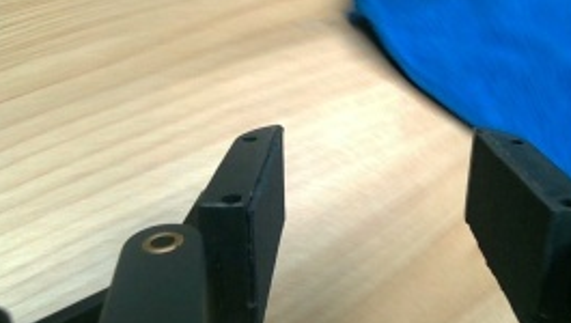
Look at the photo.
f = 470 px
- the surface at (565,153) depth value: 7 inches.
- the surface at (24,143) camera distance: 6 inches.
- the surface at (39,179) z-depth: 5 inches.
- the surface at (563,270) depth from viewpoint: 3 inches.
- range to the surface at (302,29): 7 inches.
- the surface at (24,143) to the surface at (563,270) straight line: 6 inches.
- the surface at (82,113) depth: 6 inches.
